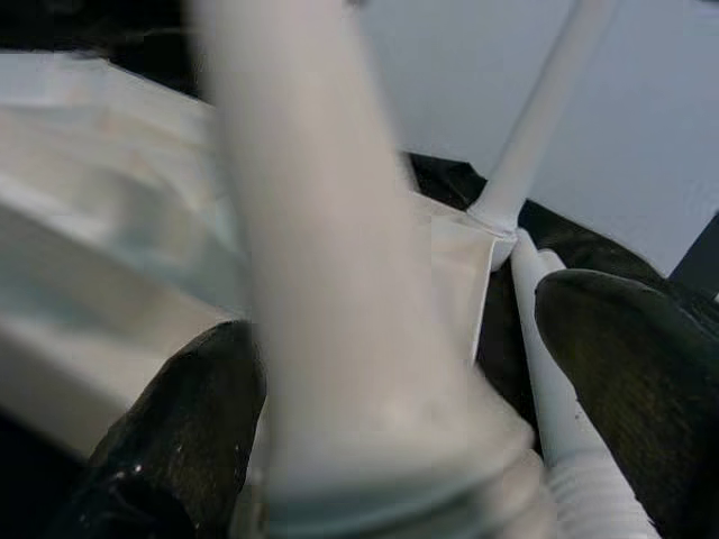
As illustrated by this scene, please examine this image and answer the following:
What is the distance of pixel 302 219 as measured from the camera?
0.267 feet

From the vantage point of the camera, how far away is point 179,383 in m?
0.070

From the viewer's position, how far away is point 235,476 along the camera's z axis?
69 millimetres

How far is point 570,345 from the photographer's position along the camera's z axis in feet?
0.278

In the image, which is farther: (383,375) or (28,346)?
(28,346)

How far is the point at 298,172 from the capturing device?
3.24 inches

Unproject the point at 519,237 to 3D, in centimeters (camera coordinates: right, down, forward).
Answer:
(14.3, -2.3, 41.1)

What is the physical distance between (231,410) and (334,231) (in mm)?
34

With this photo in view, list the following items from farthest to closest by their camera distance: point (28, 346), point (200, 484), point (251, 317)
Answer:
point (28, 346) > point (251, 317) > point (200, 484)

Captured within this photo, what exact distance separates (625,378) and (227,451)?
6.2 cm

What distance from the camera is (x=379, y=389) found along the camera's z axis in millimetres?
76

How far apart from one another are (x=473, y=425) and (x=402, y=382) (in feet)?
0.051

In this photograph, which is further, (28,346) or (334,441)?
(28,346)

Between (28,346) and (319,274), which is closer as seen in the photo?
(319,274)

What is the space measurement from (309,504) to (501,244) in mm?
353

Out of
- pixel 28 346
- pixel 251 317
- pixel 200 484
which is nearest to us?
pixel 200 484

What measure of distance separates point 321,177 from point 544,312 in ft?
0.172

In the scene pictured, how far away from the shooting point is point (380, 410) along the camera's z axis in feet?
0.244

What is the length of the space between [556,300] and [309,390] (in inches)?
2.05

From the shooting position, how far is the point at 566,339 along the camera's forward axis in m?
0.085

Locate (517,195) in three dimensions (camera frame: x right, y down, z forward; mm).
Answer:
(136, -59, 396)

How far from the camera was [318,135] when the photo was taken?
0.277ft

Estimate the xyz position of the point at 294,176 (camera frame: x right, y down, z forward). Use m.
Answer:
(-0.012, -0.016, 0.082)
